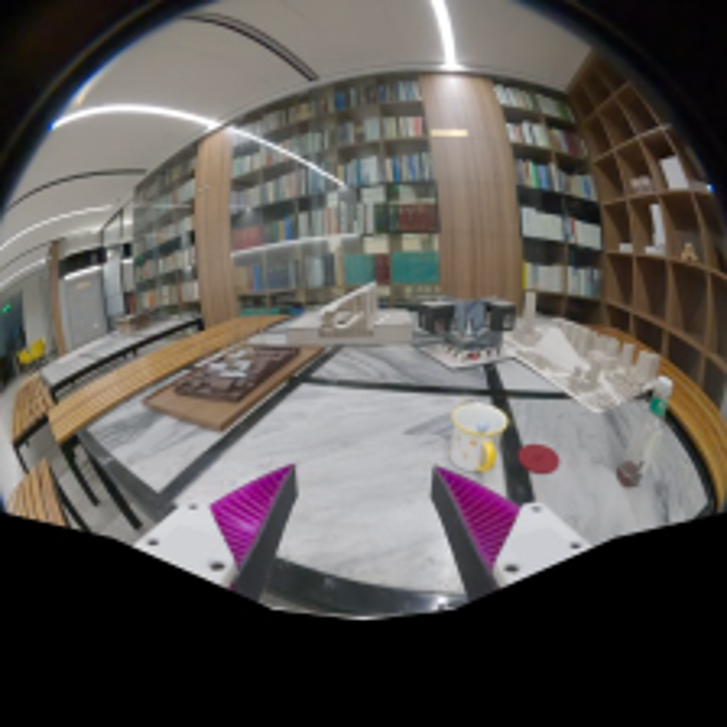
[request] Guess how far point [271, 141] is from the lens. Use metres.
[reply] 2.30 meters
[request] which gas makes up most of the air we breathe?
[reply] nitrogen
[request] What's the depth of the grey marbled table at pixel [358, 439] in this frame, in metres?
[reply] 0.57 meters
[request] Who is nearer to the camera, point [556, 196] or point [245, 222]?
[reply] Point [556, 196]
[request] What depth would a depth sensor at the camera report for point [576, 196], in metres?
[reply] 1.73 meters
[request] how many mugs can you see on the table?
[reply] just one
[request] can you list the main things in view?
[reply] there's a mug, a round red coaster-like disc, a clear bottle, some architectural-looking models, marble-topped tables, wooden benches and shelves full of books.
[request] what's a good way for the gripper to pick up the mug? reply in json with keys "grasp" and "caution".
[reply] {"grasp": "close gently on the handle or around the body and lift straight up", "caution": "keep it upright in case there's something in it, and don't squeeze too hard"}
